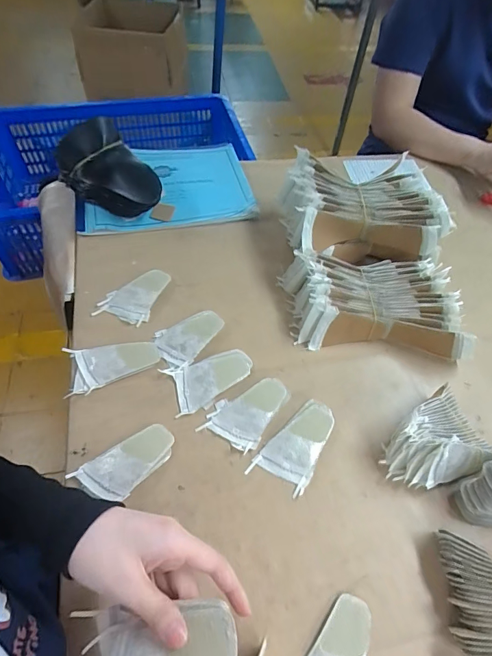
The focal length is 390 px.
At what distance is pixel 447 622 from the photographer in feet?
1.154

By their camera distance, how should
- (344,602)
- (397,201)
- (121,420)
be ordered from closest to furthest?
(344,602) → (121,420) → (397,201)

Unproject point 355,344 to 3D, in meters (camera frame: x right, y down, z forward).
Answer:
(0.150, 0.023, 0.525)

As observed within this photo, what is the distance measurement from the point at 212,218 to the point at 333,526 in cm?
47.9

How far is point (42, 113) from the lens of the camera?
879mm

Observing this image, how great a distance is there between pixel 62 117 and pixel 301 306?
78.4cm

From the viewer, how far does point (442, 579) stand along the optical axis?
0.369 meters

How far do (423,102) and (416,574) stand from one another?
2.929ft

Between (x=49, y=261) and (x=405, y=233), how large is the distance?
21.42 inches

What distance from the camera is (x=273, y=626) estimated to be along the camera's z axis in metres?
0.343

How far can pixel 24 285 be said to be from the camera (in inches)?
52.49

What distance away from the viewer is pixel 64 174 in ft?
1.944

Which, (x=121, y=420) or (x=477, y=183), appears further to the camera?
(x=477, y=183)

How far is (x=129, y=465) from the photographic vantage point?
40.1 cm

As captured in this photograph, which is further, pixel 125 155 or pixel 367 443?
pixel 125 155

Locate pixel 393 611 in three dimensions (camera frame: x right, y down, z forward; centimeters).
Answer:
(13.7, 26.3, 35.8)

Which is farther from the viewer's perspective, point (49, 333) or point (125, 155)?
point (49, 333)

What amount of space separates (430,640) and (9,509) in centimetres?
37.4

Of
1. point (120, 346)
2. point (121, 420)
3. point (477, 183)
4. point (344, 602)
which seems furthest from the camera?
point (477, 183)

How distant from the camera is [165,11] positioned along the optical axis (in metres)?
1.199

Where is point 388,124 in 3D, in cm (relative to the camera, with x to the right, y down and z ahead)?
(30.2, -42.9, 81.5)

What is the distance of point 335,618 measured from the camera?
1.129 ft

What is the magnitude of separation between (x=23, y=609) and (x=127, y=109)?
0.986 meters
